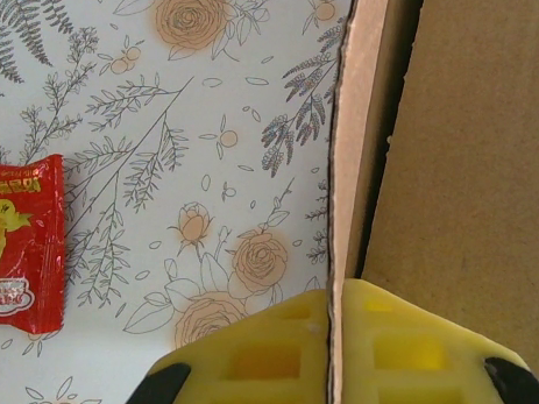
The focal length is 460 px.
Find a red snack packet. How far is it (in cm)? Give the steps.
Location: (7, 207)
Edges: (8, 165), (8, 324)
Size in the image = 324 - 165 = 159 px
Actual size ≈ 7.8 cm
Distance = focal length * actual size / size in the image = 460 * 7.8 / 159 = 22.6 cm
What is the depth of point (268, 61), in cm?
25.0
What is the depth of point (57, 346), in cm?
21.7
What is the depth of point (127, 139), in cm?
24.2
